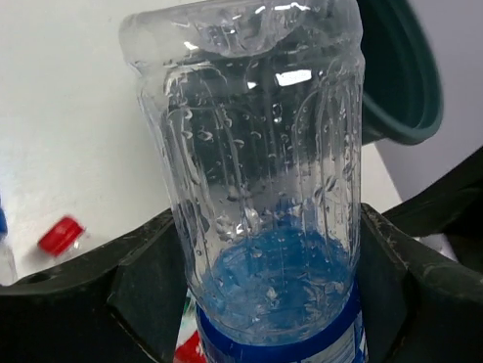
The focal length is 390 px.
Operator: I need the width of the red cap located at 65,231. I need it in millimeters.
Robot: 19 mm
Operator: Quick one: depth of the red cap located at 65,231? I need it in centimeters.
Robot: 29.7 cm
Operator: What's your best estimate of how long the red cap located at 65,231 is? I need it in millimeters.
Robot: 30 mm
